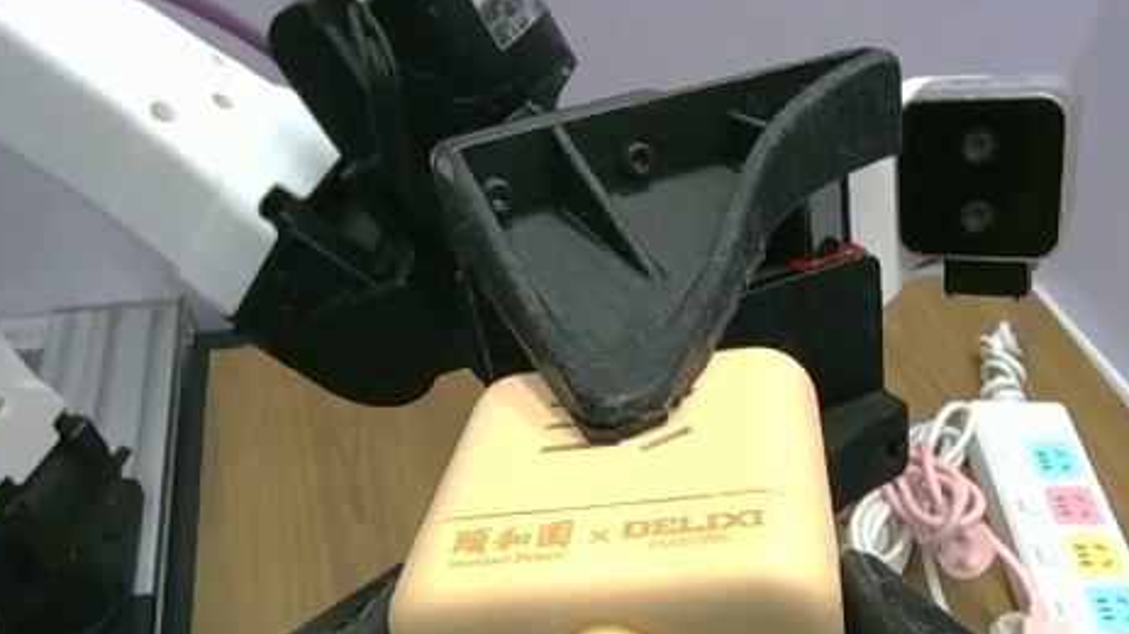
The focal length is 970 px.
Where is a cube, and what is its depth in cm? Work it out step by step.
Location: (620, 593)
Edge pixels: (388, 630), (840, 597)
Size in pixels = sqrt((840 - 388)^2 + (630 - 597)^2) = 453 px
Real size: about 5.5 cm
Distance = focal length * real size / size in pixels = 970 * 5.5 / 453 = 11.8 cm
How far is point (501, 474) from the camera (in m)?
0.13
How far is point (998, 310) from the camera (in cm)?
85.0
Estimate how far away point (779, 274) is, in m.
0.23
